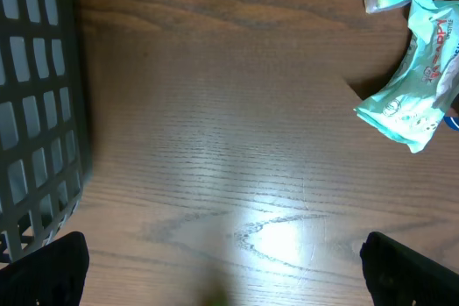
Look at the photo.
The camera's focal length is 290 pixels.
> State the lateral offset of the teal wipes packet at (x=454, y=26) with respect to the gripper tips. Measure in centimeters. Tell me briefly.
About 16.3 cm to the right.
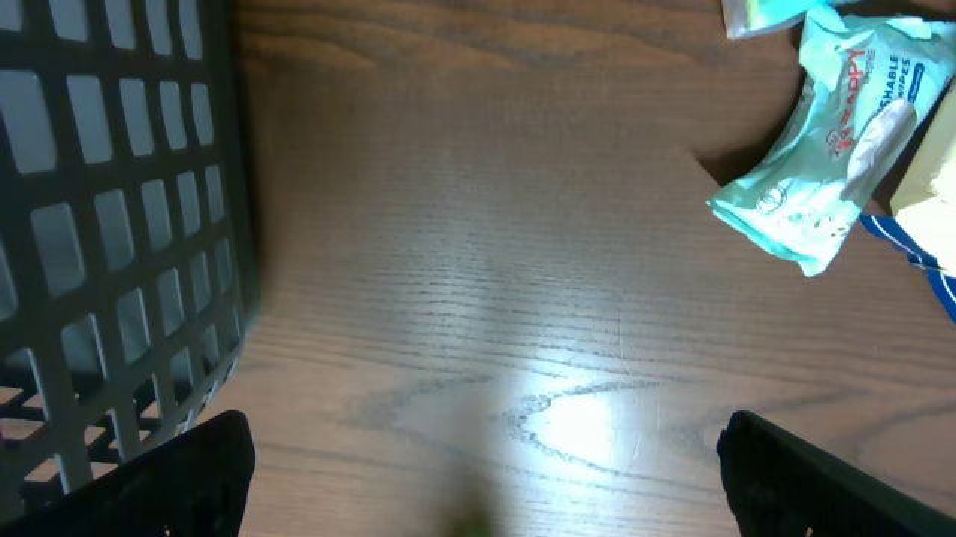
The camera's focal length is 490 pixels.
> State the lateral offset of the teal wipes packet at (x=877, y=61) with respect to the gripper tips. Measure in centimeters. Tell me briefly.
About 16.3 cm to the right.
